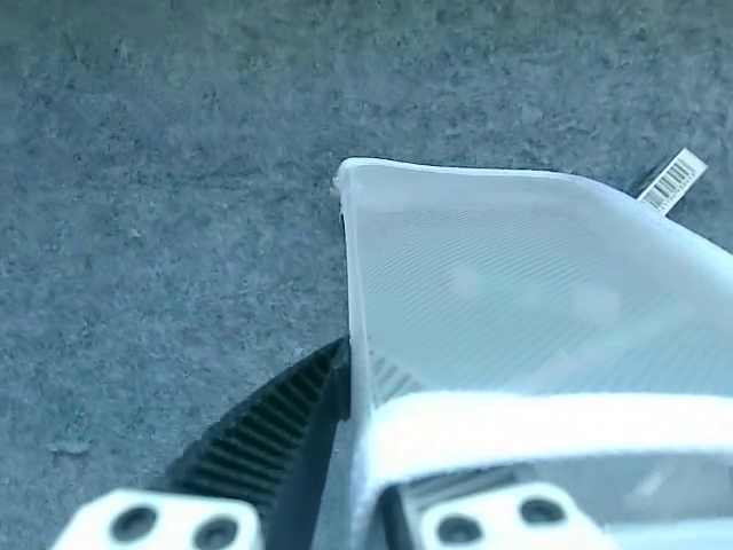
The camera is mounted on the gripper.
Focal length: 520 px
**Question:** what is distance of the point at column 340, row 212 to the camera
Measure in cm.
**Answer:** 28.4

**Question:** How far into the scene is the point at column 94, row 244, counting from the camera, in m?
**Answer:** 0.289

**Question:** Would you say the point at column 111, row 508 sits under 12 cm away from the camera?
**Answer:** yes

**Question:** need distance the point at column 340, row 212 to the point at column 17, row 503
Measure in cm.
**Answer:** 24.3

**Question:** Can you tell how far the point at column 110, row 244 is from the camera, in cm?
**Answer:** 28.8

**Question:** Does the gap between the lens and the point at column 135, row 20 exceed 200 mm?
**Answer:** yes

